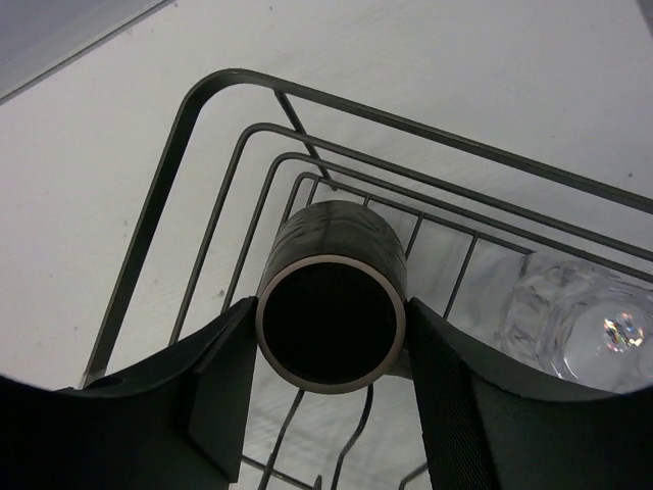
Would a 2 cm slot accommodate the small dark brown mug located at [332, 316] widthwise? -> No
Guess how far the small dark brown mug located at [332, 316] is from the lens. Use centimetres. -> Around 13.5 cm
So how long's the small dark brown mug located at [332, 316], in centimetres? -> Around 7.2 cm
